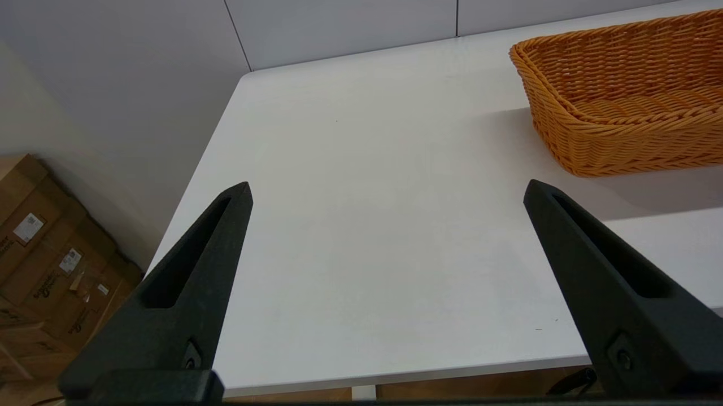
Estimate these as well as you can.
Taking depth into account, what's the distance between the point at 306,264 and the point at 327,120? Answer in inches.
Around 9.9 in

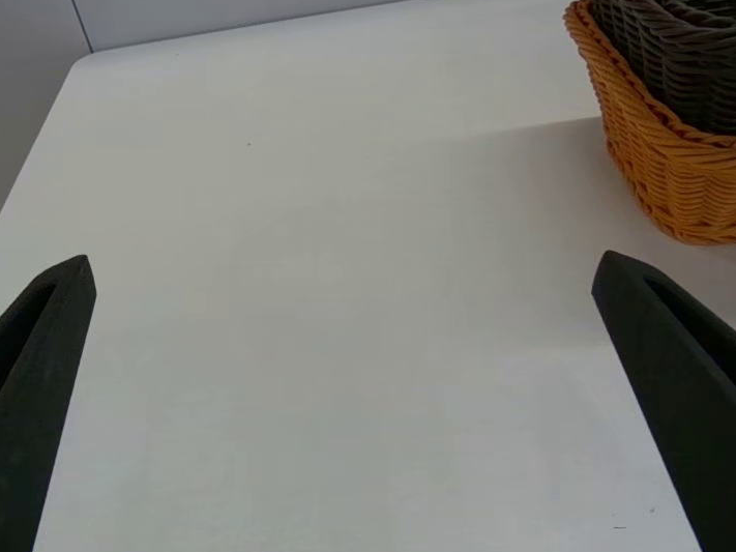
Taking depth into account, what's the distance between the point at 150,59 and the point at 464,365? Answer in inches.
Around 18.5 in

